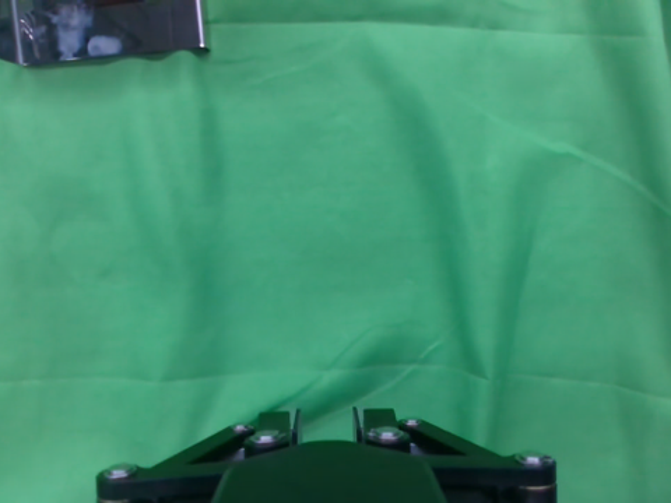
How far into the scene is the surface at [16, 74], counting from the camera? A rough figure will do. 32 cm
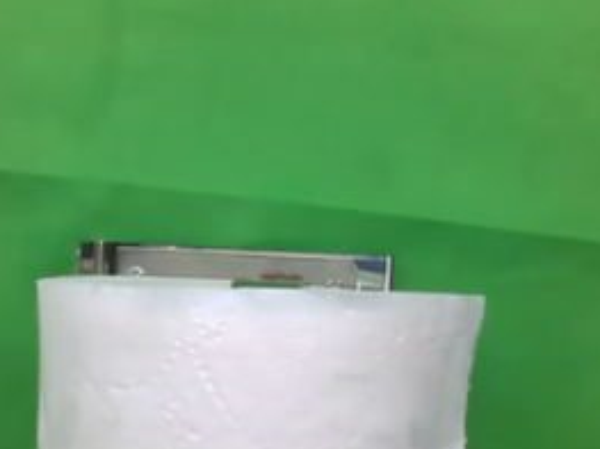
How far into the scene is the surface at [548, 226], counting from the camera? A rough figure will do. 34 cm
